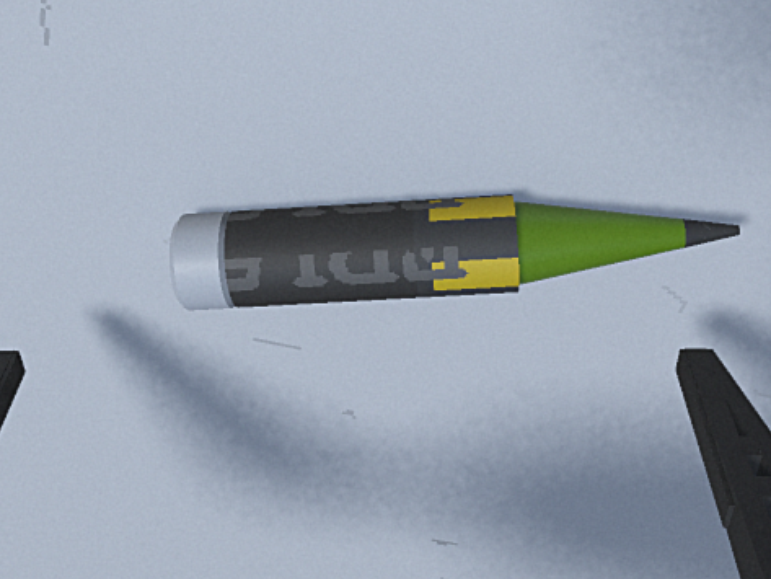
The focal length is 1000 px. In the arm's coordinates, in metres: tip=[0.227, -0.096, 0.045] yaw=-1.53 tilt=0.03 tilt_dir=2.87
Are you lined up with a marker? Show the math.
Marker: pixel (406, 250)
Spot straight below the gripper: (356, 276)
Offset right in the image ≈ 0.009 m
Offset up in the image ≈ 0.018 m
Image right, in the arm's axes = (cos(yaw), sin(yaw)) = (cos(-1.53), sin(-1.53)) = (0.041, -0.999)
Image up, in the arm's axes = (-sin(yaw), cos(yaw)) = (0.999, 0.041)
Move = offset right × image right + offset up × image up = 0.009 × (0.041, -0.999) + 0.018 × (0.999, 0.041) = (0.018, -0.008) m
Goal = tip + move = (0.227, -0.096) + (0.018, -0.008) = (0.245, -0.104) m
Length of the move = √(0.018² + (-0.008)²) = 0.01970 m
Lined up (within 0.02 m)? 0.01970 < 0.02, so yes
